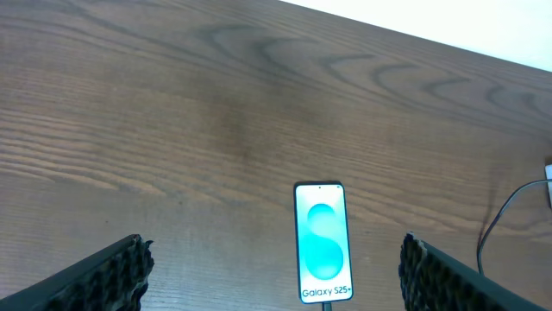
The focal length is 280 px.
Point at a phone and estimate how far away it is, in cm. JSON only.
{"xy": [324, 273], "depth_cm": 37.9}
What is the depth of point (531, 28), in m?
0.481
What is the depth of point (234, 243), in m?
0.370
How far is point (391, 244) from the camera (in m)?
0.416
